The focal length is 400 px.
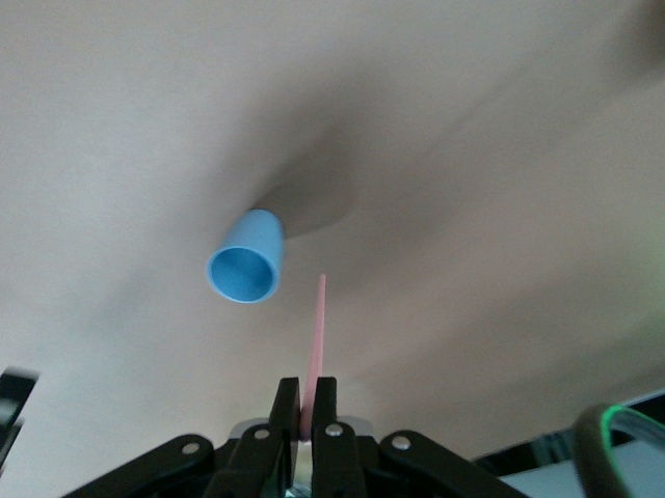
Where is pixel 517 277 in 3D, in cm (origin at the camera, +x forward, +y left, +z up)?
(54.7, -25.0, -3.7)

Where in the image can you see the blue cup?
(248,257)

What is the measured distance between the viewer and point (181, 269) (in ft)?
1.810

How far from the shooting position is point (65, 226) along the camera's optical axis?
0.516m

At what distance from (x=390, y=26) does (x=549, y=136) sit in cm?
20.9

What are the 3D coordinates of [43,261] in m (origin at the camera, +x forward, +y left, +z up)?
(0.549, 0.403, -0.016)

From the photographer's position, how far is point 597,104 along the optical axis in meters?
0.415

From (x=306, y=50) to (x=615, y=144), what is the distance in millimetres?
350

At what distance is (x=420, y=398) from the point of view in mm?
705

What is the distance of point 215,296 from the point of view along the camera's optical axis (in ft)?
1.896

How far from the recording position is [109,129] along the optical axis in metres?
0.444

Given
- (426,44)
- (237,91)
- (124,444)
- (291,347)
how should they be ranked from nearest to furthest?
(426,44) < (237,91) < (291,347) < (124,444)

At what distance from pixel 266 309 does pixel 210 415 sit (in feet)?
0.982

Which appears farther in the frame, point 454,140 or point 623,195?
point 623,195

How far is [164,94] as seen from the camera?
1.385 ft

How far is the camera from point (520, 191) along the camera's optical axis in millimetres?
474

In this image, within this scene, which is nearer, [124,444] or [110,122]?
[110,122]

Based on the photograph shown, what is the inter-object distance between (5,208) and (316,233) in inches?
15.50
